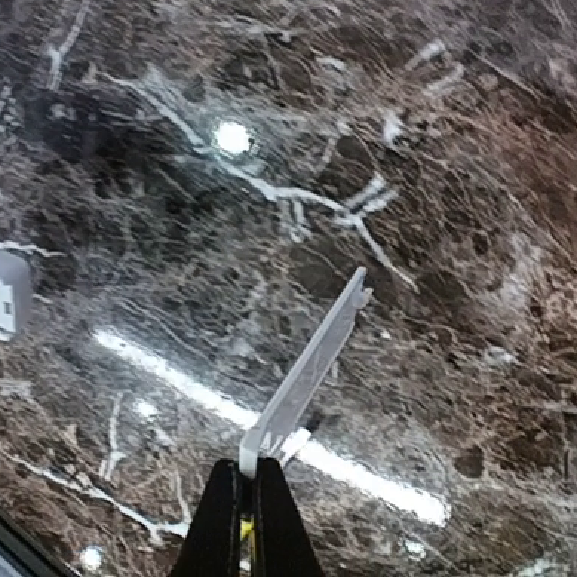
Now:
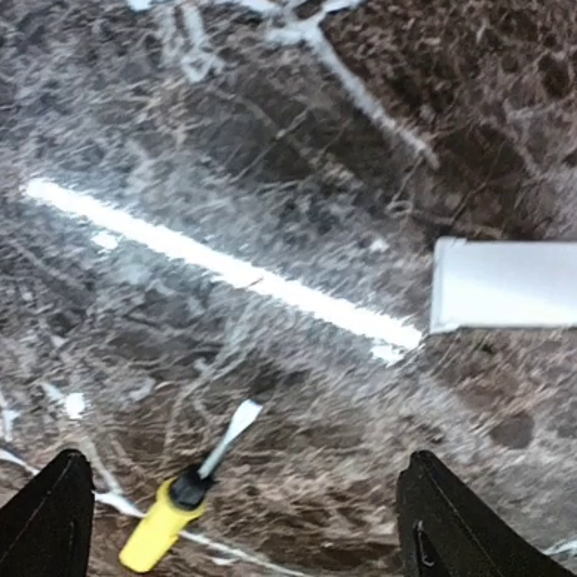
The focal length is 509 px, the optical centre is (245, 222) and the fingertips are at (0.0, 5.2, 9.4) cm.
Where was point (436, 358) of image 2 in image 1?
[417, 406]
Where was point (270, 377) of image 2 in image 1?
[317, 420]
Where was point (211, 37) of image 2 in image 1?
[307, 220]
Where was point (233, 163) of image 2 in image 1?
[311, 287]
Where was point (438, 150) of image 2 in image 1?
[418, 284]
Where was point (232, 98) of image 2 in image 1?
[314, 253]
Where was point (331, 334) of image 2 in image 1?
[356, 390]
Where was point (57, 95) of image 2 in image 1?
[214, 240]
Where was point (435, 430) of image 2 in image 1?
[419, 460]
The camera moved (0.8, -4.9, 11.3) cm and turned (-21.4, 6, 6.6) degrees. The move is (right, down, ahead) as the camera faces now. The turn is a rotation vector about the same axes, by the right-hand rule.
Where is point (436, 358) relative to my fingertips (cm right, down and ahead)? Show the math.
In image 1: (417, 406)
Lens distortion: large, but it mostly cancels out here
Without the rotation = (417, 406) rotated by (21.4, -6, -6.6) degrees = (359, 190)
Disparity in y = 190 - 358 = -168 px
Pixels from centre = 190 - 222 = -32 px
Depth = (focal length * move down - pixels from centre * move ahead) / disparity = (509 * (-4.9) - (-32) * 11.3) / (-168) = (-2494.1 - (-361.6)) / (-168) = -2132.5 / (-168) = 12.7 cm
Right of the camera: about 5.1 cm
Down from the camera: about 3.6 cm
From the fingertips = (right, down, depth) - fingertips = (5.1, 3.6, 12.7) - (0.0, 5.2, 9.4) = (5.1, -1.6, 3.3) cm
Would the fingertips close on that exact spot? no
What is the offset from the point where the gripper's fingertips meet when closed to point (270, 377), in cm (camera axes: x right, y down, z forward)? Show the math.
In image 1: (317, 420)
Lens distortion: large, but it mostly cancels out here
Without the rotation = (317, 420) rotated by (21.4, -6, -6.6) degrees = (270, 214)
Disparity in y = 214 - 377 = -163 px
Pixels from centre = 214 - 222 = -8 px
Depth = (focal length * move down - pixels from centre * move ahead) / disparity = (509 * (-4.9) - (-8) * 11.3) / (-163) = (-2494.1 - (-90.4)) / (-163) = -2403.7 / (-163) = 14.7 cm
Right of the camera = (x - centre x) * depth / focal length = (270 - 245) * 14.7 / 509 = 0.7 cm
Down from the camera = (y - centre y) * depth / focal length = (377 - 222) * 14.7 / 509 = 4.5 cm
From the fingertips = (right, down, depth) - fingertips = (0.7, 4.5, 14.7) - (0.0, 5.2, 9.4) = (0.7, -0.7, 5.3) cm
Would the fingertips close on that exact spot? no
